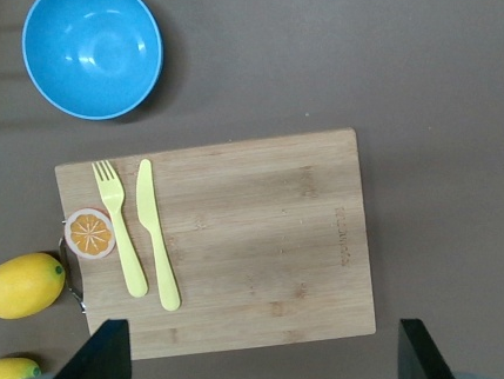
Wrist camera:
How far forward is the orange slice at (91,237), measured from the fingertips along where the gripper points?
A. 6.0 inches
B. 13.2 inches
B.

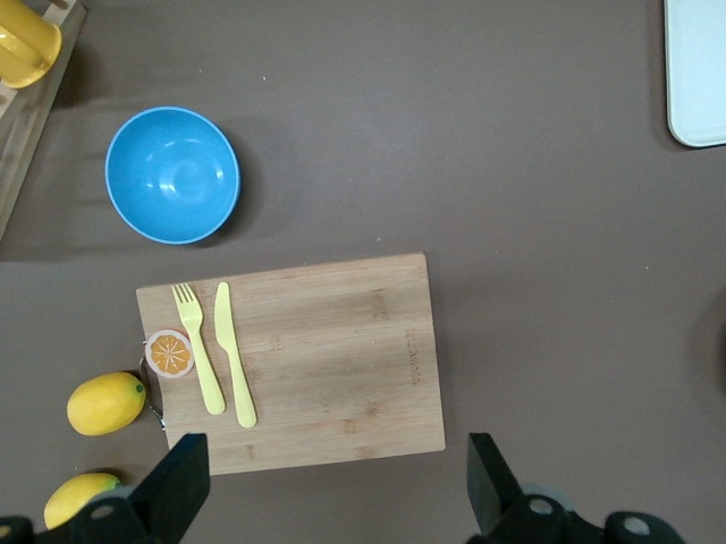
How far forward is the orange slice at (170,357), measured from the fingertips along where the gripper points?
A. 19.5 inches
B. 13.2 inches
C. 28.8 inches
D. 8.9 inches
B.

